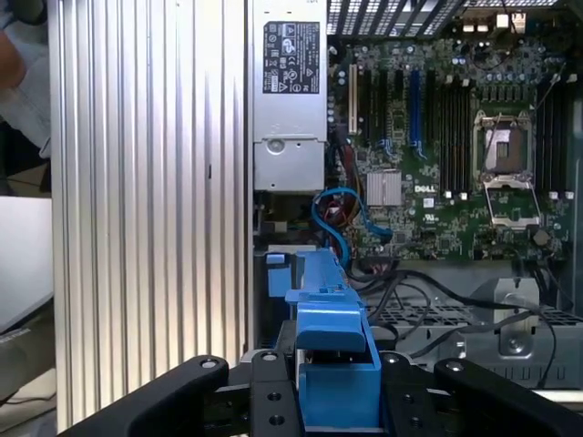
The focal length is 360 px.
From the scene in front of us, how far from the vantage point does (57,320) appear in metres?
0.481

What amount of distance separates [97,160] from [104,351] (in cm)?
25.6

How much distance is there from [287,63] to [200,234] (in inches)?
10.00

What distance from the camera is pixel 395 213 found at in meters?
0.467

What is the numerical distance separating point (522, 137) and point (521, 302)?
0.716 ft

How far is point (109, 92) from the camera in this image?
474 mm

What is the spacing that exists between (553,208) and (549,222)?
2.0 centimetres

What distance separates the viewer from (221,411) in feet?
0.326

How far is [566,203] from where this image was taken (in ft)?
1.527

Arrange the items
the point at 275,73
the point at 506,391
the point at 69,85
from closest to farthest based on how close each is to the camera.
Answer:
the point at 506,391, the point at 275,73, the point at 69,85

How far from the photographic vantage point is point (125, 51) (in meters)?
0.473

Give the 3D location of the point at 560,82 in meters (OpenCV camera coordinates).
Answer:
(0.346, -0.181, 0.457)

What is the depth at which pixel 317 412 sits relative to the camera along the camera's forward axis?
98 mm

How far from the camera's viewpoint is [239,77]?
18.83 inches

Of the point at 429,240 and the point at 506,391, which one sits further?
the point at 429,240

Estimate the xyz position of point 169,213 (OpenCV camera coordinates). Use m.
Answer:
(-0.161, -0.013, 0.480)

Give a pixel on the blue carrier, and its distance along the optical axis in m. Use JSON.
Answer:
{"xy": [332, 355], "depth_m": 0.107}

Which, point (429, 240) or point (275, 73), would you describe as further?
point (429, 240)
